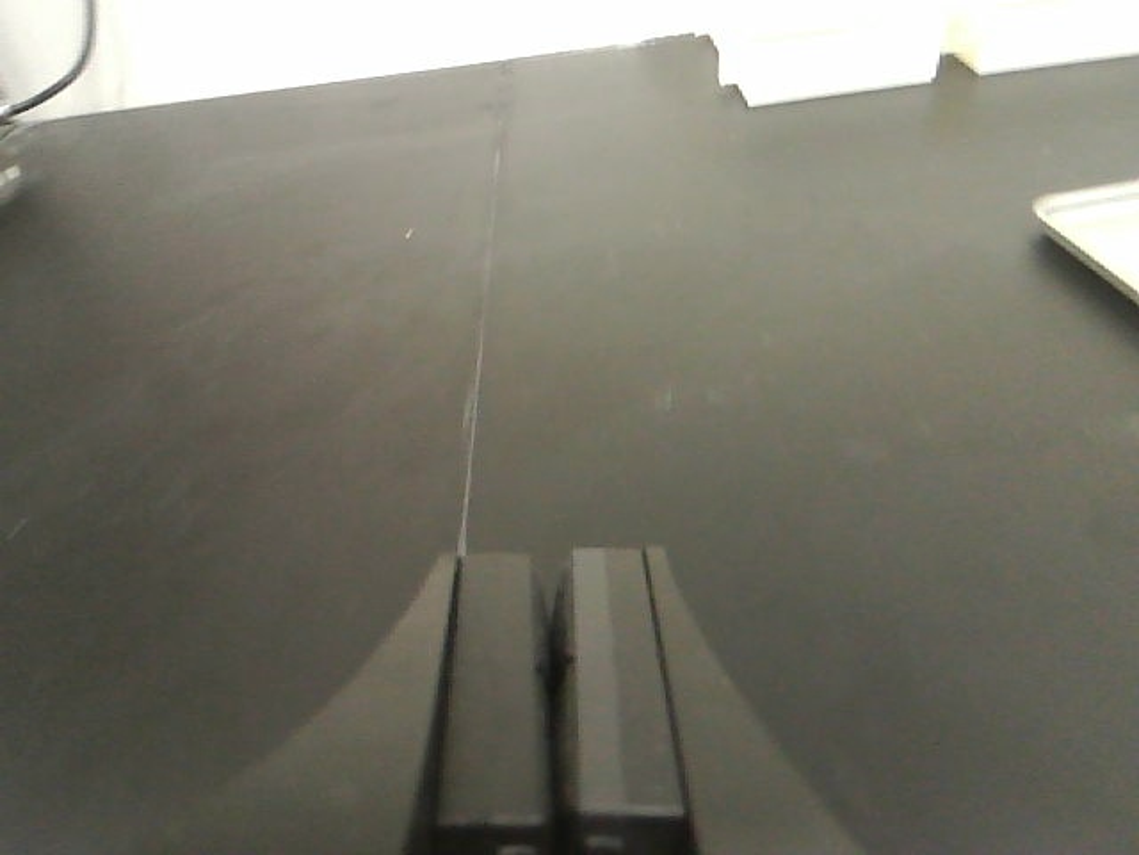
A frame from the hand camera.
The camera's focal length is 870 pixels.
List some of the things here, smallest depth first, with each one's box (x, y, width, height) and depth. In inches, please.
white tray: [1034, 180, 105, 123], 17.0 in
white box: [712, 2, 237, 105], 23.6 in

